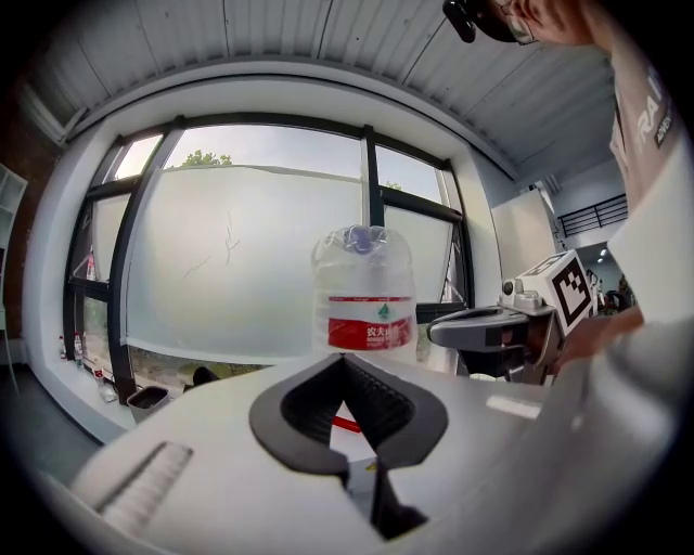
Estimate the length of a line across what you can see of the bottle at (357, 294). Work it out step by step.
Real span ≈ 21.5 cm
Opposite edges: (313, 296), (414, 293)
Apparent span = sqrt((414 - 313)^2 + (296 - 293)^2) = 101 px
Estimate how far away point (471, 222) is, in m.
1.217
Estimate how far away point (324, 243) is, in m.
0.356
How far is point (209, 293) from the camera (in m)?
0.777
